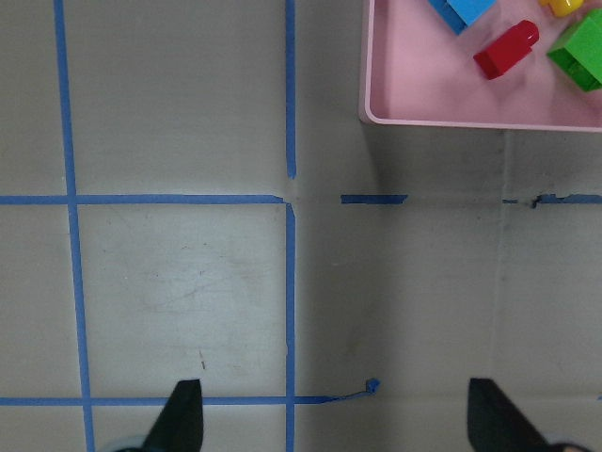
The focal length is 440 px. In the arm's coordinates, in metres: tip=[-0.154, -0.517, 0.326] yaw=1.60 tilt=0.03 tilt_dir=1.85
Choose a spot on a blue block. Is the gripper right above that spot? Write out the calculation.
Blue block: pixel (458, 19)
Where the gripper would land: (308, 247)
Error right in the picture ≈ 0.158 m
Error up in the picture ≈ 0.234 m
Picture right, in the arm's axes = (cos(yaw), sin(yaw)) = (cos(1.60), sin(1.60)) = (-0.029, 1.000)
Picture up, in the arm's axes = (-sin(yaw), cos(yaw)) = (-1.000, -0.029)
Move = error right · picture right + error up · picture up = 0.158 · (-0.029, 1.000) + 0.234 · (-1.000, -0.029) = (-0.239, 0.151) m
Target = tip + move = (-0.154, -0.517) + (-0.239, 0.151) = (-0.393, -0.366) m
Length of the move = √((-0.239)² + 0.151²) = 0.283 m
Lined up (within 0.02 m)? 0.283 ≥ 0.02, so no
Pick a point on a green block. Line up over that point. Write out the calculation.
Green block: pixel (576, 52)
Where the gripper would land: (308, 247)
Error right in the picture ≈ 0.270 m
Error up in the picture ≈ 0.195 m
Picture right, in the arm's axes = (cos(yaw), sin(yaw)) = (cos(1.60), sin(1.60)) = (-0.029, 1.000)
Picture up, in the arm's axes = (-sin(yaw), cos(yaw)) = (-1.000, -0.029)
Move = error right · picture right + error up · picture up = 0.270 · (-0.029, 1.000) + 0.195 · (-1.000, -0.029) = (-0.203, 0.264) m
Target = tip + move = (-0.154, -0.517) + (-0.203, 0.264) = (-0.357, -0.253) m
Length of the move = √((-0.203)² + 0.264²) = 0.333 m
Lined up already (within 0.02 m)? 0.333 ≥ 0.02, so no
